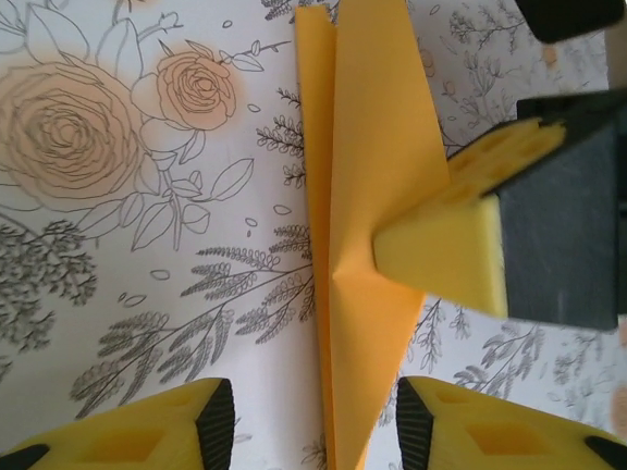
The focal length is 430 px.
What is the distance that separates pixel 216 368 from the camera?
0.432 ft

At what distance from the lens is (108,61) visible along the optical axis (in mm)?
123

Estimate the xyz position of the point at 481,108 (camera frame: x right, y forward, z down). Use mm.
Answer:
(90, 229, -68)

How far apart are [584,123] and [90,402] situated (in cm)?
15.1

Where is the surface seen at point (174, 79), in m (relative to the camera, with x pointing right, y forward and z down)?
(-0.044, 0.134, -0.049)

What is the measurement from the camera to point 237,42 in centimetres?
14.8

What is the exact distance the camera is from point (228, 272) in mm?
137

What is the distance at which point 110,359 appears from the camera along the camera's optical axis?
115 millimetres

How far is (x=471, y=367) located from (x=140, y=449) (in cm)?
17.0

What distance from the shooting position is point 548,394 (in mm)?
237

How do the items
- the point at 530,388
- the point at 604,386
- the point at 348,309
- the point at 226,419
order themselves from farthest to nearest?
1. the point at 604,386
2. the point at 530,388
3. the point at 348,309
4. the point at 226,419

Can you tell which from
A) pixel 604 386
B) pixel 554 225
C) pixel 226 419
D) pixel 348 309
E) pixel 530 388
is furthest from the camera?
pixel 604 386

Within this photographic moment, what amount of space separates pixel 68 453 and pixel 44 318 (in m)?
0.059

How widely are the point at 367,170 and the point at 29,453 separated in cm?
10.8

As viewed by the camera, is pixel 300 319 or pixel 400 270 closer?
pixel 400 270

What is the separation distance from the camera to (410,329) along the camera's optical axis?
0.442 feet

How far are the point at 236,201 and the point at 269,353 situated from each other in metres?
0.052

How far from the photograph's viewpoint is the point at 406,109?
132mm

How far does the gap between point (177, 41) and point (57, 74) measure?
0.039 m

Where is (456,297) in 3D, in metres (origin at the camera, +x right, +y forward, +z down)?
(0.040, 0.120, 0.018)

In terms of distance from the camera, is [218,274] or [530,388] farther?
[530,388]

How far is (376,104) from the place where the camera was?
0.135m

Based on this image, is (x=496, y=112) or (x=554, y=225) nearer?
(x=554, y=225)
